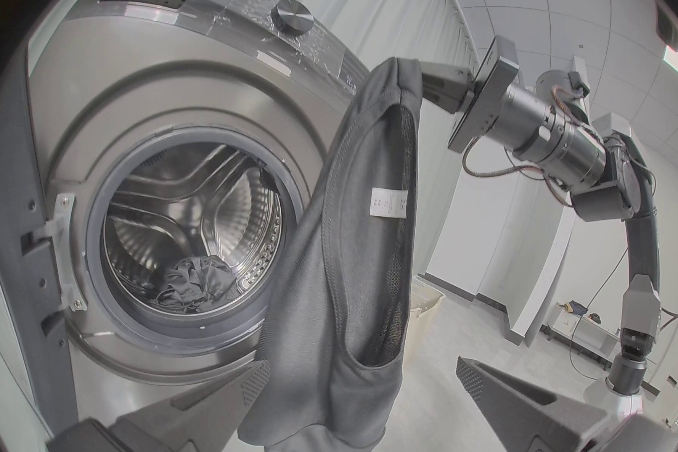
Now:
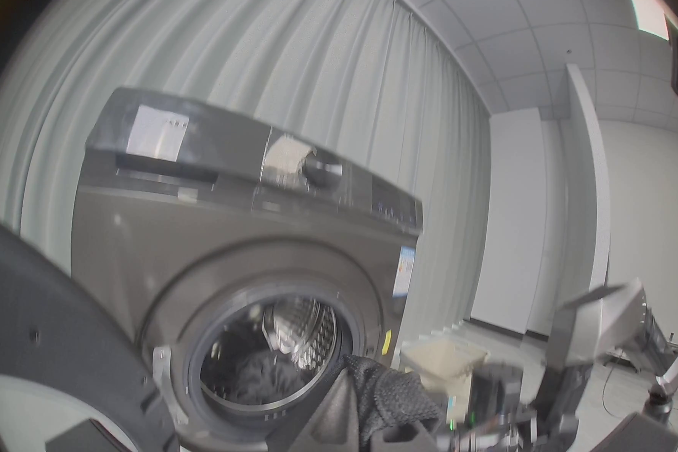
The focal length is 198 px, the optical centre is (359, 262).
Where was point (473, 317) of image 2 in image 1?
[428, 273]
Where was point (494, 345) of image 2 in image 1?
[446, 300]
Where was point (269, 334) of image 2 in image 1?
[208, 240]
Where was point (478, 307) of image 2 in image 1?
[435, 263]
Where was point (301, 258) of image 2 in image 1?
[246, 102]
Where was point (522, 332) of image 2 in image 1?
[474, 294]
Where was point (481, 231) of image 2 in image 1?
[449, 189]
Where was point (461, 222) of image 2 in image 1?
[432, 174]
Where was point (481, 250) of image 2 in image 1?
[446, 208]
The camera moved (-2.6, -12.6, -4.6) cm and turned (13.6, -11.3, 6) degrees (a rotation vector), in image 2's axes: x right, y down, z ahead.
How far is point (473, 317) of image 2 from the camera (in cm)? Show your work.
Match in image 1: (428, 273)
Lens distortion: too large to triangulate
Estimated depth ≈ 220.0 cm
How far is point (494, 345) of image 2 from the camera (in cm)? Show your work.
Match in image 1: (446, 300)
Lens distortion: too large to triangulate
Estimated depth ≈ 162.8 cm
